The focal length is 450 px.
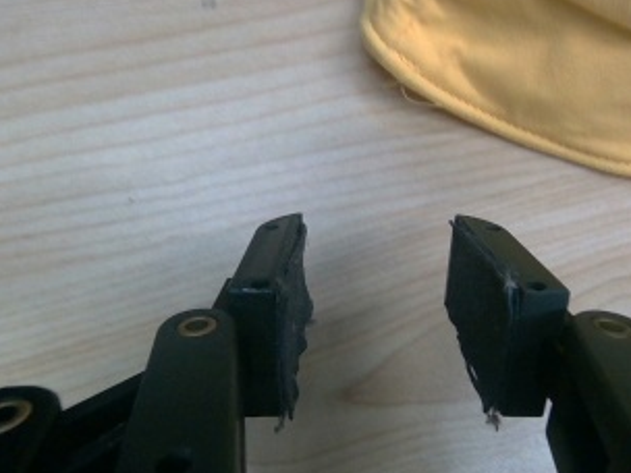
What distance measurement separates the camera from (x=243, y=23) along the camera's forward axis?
16.1cm

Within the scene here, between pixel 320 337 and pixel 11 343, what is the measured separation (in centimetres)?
8.7

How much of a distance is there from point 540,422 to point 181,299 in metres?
0.106

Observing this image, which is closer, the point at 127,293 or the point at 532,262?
the point at 532,262

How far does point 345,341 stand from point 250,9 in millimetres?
122

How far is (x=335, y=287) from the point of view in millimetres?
132

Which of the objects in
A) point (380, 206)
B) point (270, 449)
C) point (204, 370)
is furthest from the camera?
point (380, 206)

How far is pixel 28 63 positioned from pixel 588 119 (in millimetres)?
184

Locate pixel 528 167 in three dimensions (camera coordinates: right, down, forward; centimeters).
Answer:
(6.9, -2.3, 14.2)

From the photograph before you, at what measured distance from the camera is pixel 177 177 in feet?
0.473

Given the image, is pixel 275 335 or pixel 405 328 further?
pixel 405 328

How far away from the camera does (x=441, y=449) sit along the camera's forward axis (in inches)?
4.65

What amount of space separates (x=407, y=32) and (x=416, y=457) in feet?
0.393

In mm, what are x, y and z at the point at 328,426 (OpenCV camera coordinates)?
(4, 51, 120)

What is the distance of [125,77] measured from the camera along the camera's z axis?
155 millimetres

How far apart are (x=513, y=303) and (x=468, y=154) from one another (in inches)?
3.27

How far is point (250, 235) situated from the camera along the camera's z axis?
0.452ft

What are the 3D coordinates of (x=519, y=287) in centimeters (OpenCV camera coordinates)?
(3.3, 0.8, 7.2)

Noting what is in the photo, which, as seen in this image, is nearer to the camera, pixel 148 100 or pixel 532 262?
pixel 532 262

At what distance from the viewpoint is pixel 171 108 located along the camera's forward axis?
0.497ft

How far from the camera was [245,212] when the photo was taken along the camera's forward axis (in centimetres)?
14.0

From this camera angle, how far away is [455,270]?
99 millimetres

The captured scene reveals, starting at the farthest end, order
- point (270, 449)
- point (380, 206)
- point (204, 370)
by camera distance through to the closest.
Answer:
1. point (380, 206)
2. point (270, 449)
3. point (204, 370)
